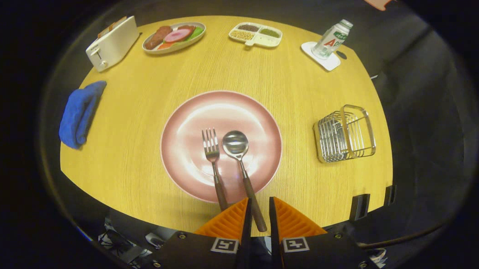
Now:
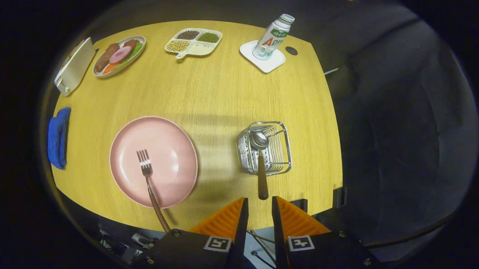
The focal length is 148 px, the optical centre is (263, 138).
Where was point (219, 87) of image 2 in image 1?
[291, 77]
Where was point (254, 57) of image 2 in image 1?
[315, 56]
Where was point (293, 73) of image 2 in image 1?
[348, 74]
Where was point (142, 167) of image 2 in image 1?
[206, 149]
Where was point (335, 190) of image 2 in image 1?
[387, 187]
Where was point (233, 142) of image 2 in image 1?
[310, 129]
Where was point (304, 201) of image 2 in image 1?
[367, 196]
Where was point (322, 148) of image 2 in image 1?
[378, 145]
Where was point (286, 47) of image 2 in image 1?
[337, 51]
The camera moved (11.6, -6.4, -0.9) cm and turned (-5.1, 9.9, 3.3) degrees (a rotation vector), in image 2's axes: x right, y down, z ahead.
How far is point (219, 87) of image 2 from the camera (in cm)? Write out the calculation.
Same point in image 1: (291, 77)
Lens distortion: too large to triangulate
Depth ≈ 34.5 cm
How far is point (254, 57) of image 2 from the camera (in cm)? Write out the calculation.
Same point in image 1: (315, 56)
Lens distortion: too large to triangulate
Depth ≈ 40.3 cm
